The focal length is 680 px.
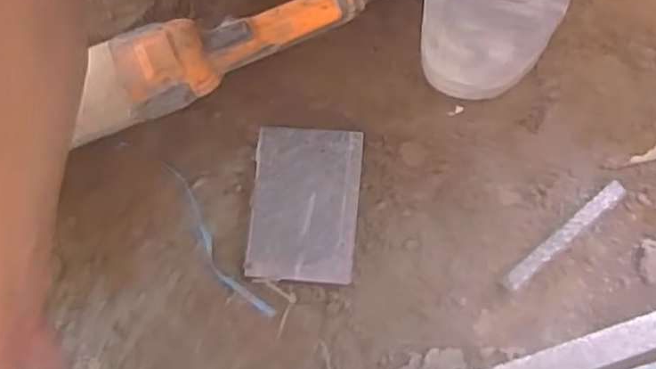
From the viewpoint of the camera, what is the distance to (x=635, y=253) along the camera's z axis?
1.640 ft

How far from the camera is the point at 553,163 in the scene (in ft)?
1.76

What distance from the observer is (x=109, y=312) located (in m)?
0.54

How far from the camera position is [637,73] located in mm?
544

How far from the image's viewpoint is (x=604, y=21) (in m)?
0.56

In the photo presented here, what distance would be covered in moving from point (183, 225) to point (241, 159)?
0.229ft

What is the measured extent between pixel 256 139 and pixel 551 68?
257mm

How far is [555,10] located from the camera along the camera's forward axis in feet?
1.76

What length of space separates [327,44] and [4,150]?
28.7 cm

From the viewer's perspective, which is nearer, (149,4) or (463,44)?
(463,44)

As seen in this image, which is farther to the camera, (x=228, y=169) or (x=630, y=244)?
(x=228, y=169)

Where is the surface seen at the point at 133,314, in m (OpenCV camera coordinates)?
(-0.146, 0.097, 0.540)

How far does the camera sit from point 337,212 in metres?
0.54

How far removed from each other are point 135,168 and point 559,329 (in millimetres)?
354

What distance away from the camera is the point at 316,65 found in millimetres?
578

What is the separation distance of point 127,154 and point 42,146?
17.9 centimetres

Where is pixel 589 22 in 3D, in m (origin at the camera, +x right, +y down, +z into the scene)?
(0.229, -0.141, 0.565)

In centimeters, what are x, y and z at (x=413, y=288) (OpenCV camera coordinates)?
(6.7, 8.0, 52.8)

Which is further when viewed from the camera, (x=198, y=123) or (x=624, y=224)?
(x=198, y=123)

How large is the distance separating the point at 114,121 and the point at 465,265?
287 mm

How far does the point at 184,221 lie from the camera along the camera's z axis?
1.832 feet
